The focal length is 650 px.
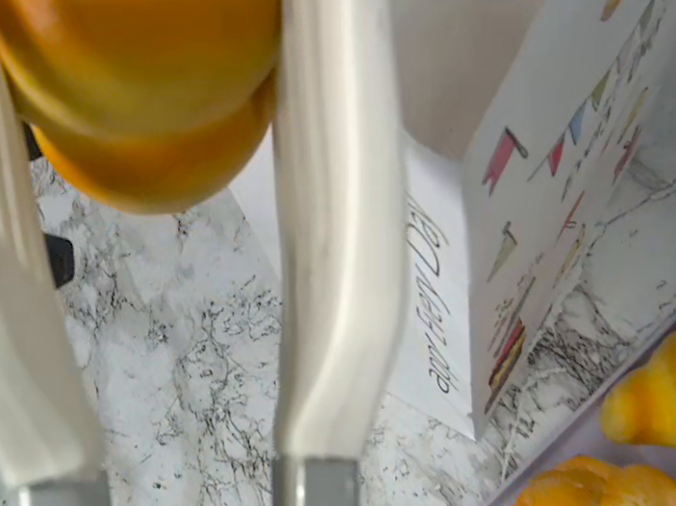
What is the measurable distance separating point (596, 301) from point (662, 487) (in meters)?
0.12

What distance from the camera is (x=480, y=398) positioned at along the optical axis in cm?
35.2

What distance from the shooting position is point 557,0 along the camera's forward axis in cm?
18.1

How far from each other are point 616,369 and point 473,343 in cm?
16.4

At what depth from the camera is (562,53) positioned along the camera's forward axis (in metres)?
0.20

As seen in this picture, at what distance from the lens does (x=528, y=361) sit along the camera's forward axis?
412mm

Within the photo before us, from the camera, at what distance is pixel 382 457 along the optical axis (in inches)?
15.76

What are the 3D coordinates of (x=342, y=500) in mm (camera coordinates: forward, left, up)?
(61, 0, -22)

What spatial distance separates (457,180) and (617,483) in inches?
8.87

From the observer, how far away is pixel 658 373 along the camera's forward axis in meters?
0.37

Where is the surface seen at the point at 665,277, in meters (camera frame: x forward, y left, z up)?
(0.420, -0.186, -0.016)

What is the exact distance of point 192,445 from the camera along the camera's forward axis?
1.393 feet

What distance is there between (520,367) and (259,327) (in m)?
0.17

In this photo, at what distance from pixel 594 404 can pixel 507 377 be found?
0.166 feet

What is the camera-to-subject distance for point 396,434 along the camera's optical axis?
15.94 inches

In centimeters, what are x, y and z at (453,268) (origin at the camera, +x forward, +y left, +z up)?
(22.1, -3.5, -0.6)

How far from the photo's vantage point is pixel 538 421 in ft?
1.30
